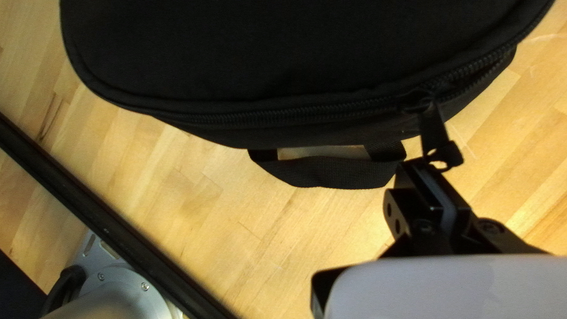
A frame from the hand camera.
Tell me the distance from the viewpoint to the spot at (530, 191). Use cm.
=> 23.2 cm
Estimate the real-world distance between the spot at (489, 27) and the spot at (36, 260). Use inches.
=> 19.4 in
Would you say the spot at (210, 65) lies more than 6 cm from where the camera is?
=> yes
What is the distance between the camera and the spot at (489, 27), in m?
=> 0.131 m
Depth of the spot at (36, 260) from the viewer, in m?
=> 0.391 m
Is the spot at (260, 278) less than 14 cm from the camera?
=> no
